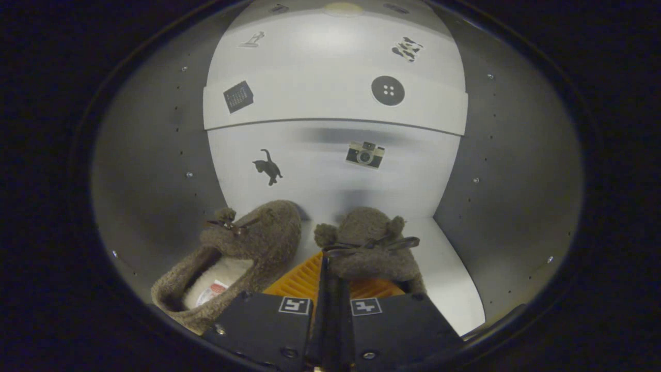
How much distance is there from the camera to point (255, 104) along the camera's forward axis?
152 millimetres

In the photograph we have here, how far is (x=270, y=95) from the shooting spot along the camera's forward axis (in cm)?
14.8

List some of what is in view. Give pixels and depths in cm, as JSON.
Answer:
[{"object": "black cat", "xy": [268, 166], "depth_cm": 20.0}, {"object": "white back wall", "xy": [330, 170], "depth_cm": 20.6}, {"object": "shelf", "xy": [335, 111], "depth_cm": 16.3}, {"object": "calendar", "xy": [238, 96], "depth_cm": 14.3}, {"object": "button", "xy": [388, 90], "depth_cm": 14.7}]

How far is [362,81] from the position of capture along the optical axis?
0.14m

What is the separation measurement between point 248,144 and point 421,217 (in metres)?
0.29

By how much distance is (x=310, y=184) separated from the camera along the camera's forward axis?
21.7 cm

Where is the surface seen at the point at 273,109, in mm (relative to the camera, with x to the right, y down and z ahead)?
(-69, -106, 158)

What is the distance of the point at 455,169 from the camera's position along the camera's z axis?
0.20m

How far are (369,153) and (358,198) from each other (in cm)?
7.4

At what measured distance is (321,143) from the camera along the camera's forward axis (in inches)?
7.29

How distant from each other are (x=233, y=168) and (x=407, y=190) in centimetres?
24.3

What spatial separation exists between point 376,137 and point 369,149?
0.02 meters

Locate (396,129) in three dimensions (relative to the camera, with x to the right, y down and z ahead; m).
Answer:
(0.071, -0.083, 0.175)

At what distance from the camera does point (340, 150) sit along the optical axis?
0.625 ft

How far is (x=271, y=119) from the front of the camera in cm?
16.5

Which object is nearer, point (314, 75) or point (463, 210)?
point (314, 75)

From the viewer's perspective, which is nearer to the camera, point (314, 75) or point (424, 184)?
point (314, 75)

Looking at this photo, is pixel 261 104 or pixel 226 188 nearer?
pixel 261 104
